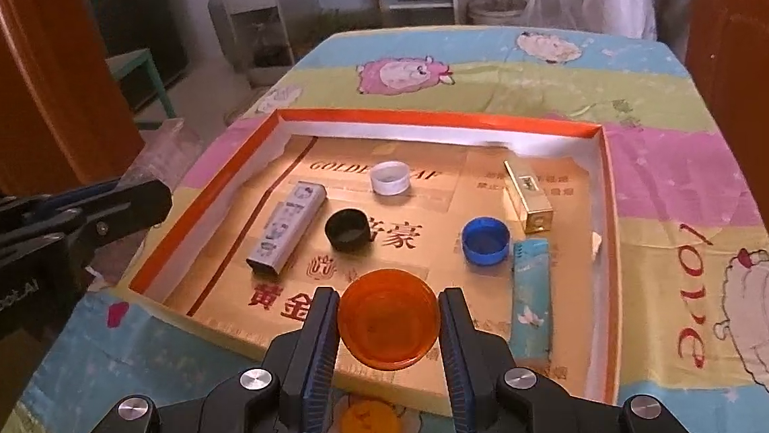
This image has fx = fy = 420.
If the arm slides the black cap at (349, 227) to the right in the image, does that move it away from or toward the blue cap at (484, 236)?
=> toward
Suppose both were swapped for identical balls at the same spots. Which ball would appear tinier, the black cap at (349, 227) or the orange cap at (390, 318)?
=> the black cap
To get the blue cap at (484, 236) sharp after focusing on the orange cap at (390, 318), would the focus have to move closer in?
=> no
